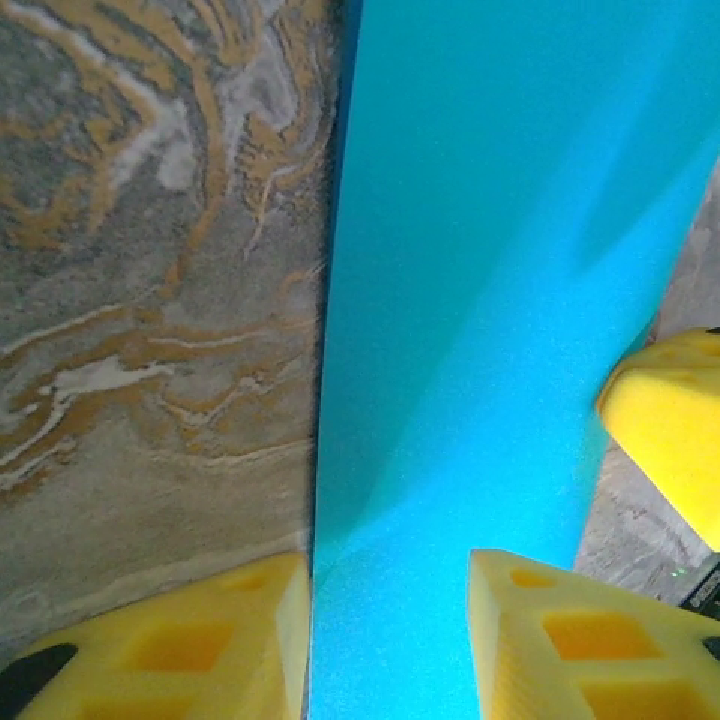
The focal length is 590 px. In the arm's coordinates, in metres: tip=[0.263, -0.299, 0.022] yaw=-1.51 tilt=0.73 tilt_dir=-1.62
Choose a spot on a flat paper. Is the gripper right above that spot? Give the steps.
Flat paper: at (519, 270)
Spot straight below the gripper: (349, 550)
Gap right in the picture ≈ 0.036 m
Gap up in the picture ≈ 0.041 m
Picture right, in the arm's axes = (cos(yaw), sin(yaw)) = (cos(-1.51), sin(-1.51)) = (0.061, -0.998)
Picture up, in the arm's axes = (-sin(yaw), cos(yaw)) = (0.998, 0.061)
Move = gap right × picture right + gap up × picture up = 0.036 × (0.061, -0.998) + 0.041 × (0.998, 0.061) = (0.043, -0.033) m
Target = tip + move = (0.263, -0.299) + (0.043, -0.033) = (0.306, -0.332) m
Length of the move = √(0.043² + (-0.033)²) = 0.054 m
Lined up (within 0.02 m)? 0.054 ≥ 0.02, so no
